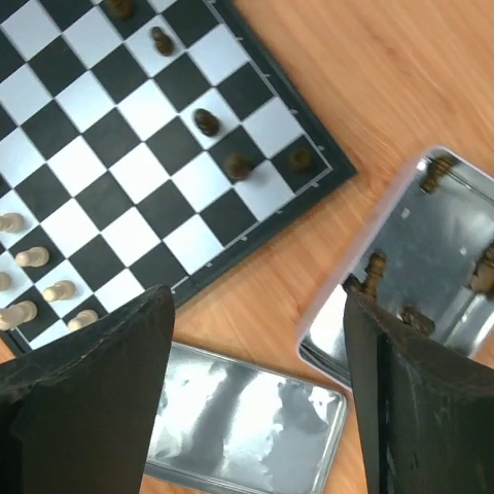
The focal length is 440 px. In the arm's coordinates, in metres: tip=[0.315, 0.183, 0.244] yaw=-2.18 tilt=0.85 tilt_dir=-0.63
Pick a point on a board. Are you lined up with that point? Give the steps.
Board: pixel (43, 79)
Where the gripper would land, going straight down: (267, 258)
Offset right in the image ~ -0.176 m
Offset up in the image ~ 0.146 m
Image right, in the arm's axes = (cos(yaw), sin(yaw)) = (cos(-2.18), sin(-2.18)) = (-0.572, -0.820)
Image up, in the arm's axes = (-sin(yaw), cos(yaw)) = (0.820, -0.572)
Move = offset right * image right + offset up * image up = -0.176 * (-0.572, -0.820) + 0.146 * (0.820, -0.572) = (0.220, 0.061) m
New position = tip + move = (0.315, 0.183) + (0.220, 0.061) = (0.535, 0.244) m
Distance to move = sqrt(0.220**2 + 0.061**2) = 0.228 m
Lined up (within 0.02 m)? 0.228 >= 0.02, so no
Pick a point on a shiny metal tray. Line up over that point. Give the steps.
Shiny metal tray: pixel (431, 231)
Where the gripper would land, going straight down: (267, 258)
Offset right in the image ~ 0.138 m
Offset up in the image ~ 0.022 m
Image right, in the arm's axes = (cos(yaw), sin(yaw)) = (cos(-2.18), sin(-2.18)) = (-0.572, -0.820)
Image up, in the arm's axes = (-sin(yaw), cos(yaw)) = (0.820, -0.572)
Move = offset right * image right + offset up * image up = 0.138 * (-0.572, -0.820) + 0.022 * (0.820, -0.572) = (-0.061, -0.126) m
New position = tip + move = (0.315, 0.183) + (-0.061, -0.126) = (0.254, 0.057) m
Distance to move = sqrt((-0.061)**2 + (-0.126)**2) = 0.140 m
Lined up already (within 0.02 m)? 0.140 >= 0.02, so no
